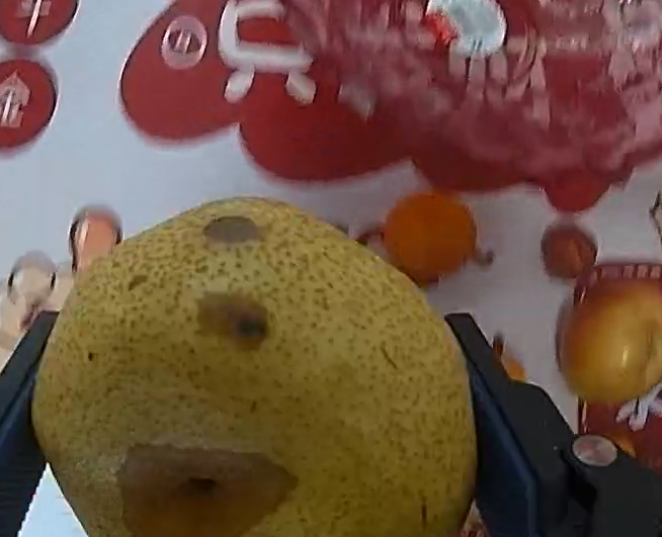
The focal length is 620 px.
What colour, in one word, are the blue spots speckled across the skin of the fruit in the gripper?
Brown
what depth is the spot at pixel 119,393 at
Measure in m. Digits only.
0.076
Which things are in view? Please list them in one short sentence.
In view are a pear, a small orange fruit, a red-yellow apple, a dish, a patterned surface and the gripper's jaws.
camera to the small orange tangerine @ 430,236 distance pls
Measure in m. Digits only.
0.293
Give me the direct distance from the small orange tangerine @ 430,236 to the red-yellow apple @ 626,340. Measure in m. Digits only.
0.109
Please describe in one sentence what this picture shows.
A dark gripper holds a speckled yellow-green pear with brown blemishes above a red and white patterned surface, with other fruit and a clear, reddish-looking dish in the background.
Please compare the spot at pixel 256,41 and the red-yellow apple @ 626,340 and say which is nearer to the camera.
red-yellow apple @ 626,340
